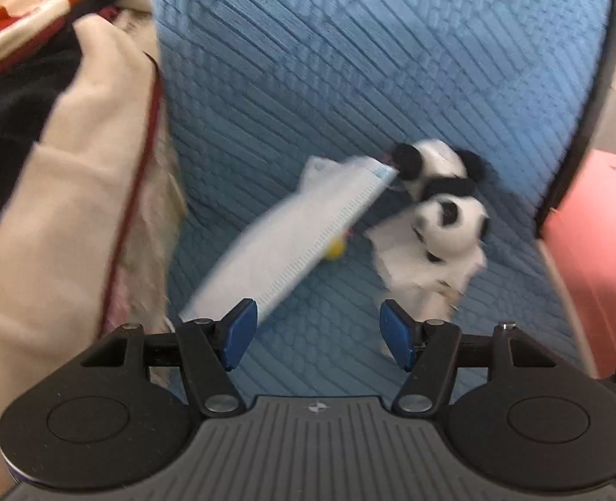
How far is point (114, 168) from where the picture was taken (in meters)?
0.161

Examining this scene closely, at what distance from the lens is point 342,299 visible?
25.4 centimetres

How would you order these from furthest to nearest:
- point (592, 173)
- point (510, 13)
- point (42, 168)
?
point (592, 173)
point (510, 13)
point (42, 168)

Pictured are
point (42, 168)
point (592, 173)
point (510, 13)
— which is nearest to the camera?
point (42, 168)

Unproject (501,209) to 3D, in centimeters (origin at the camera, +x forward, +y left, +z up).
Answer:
(29.1, -19.8, 4.0)

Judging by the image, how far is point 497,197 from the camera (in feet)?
0.940

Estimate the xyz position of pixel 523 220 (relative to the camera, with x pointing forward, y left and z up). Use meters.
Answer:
(0.292, -0.228, 0.029)

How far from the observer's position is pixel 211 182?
10.37 inches

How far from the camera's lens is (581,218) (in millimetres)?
238

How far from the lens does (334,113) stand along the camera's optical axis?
9.46 inches

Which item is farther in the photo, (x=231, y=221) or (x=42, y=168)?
(x=231, y=221)

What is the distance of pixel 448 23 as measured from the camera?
6.78 inches

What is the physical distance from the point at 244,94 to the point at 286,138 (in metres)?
0.053

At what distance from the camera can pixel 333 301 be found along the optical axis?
0.252 m

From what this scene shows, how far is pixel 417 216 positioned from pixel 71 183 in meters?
0.225

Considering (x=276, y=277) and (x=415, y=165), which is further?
(x=415, y=165)

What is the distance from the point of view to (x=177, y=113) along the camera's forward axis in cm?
21.4

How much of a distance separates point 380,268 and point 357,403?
0.687 feet

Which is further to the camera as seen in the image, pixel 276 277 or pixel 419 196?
pixel 419 196

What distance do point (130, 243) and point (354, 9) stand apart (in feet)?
0.686

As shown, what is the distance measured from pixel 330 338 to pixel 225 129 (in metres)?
0.176

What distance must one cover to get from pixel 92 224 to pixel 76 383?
4.48 inches

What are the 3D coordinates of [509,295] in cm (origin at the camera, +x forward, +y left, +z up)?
(25.4, -18.2, -4.3)
